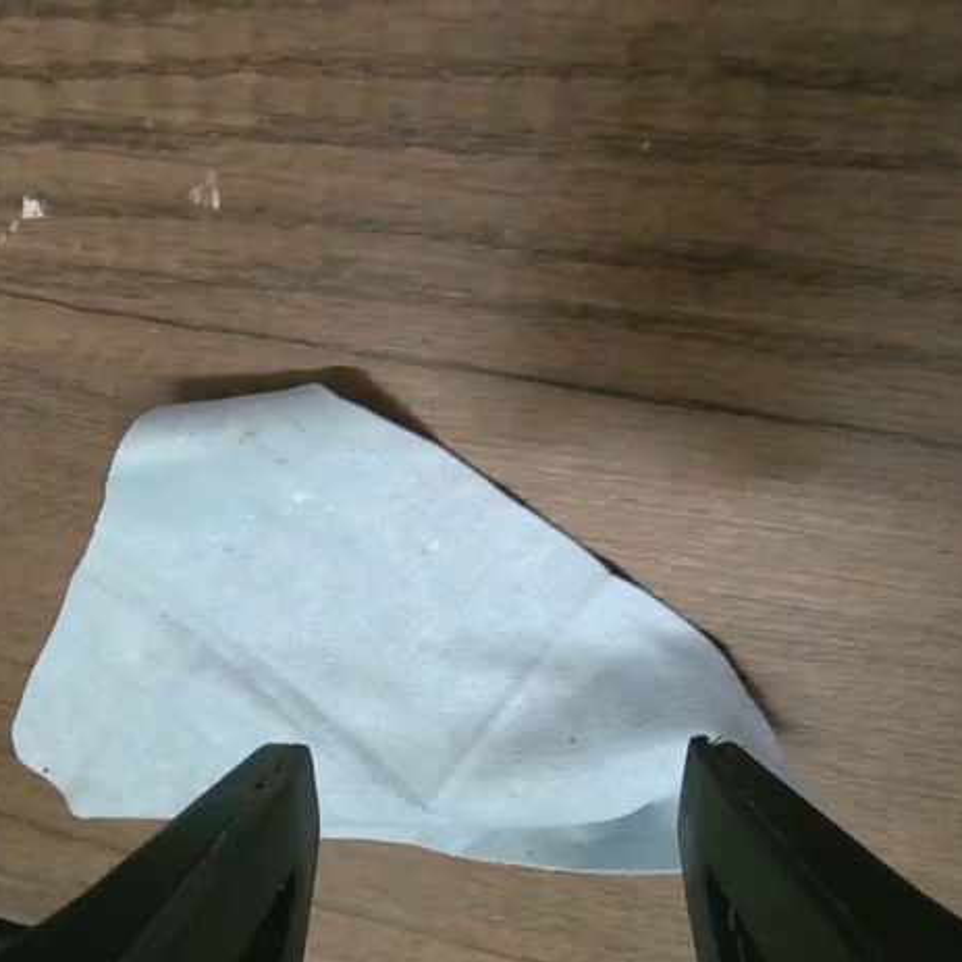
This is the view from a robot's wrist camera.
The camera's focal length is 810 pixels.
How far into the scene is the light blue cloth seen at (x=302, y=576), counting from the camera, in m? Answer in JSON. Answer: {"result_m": 0.155}
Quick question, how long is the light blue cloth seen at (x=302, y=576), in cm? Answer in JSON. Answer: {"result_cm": 13.2}
